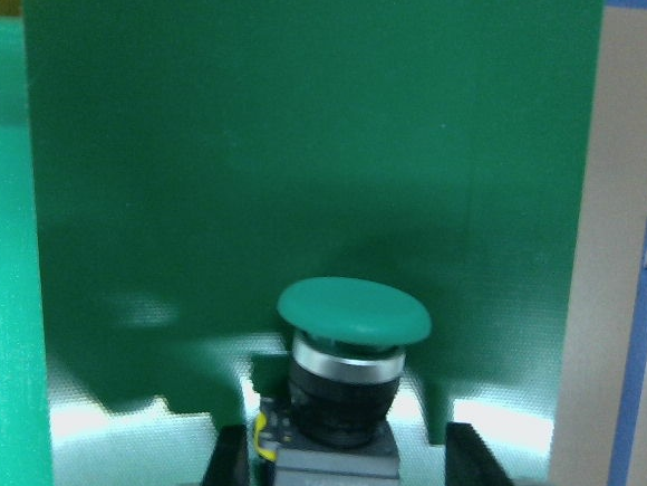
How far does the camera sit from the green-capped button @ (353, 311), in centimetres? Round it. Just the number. 13
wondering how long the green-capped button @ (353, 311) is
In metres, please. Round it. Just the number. 0.04
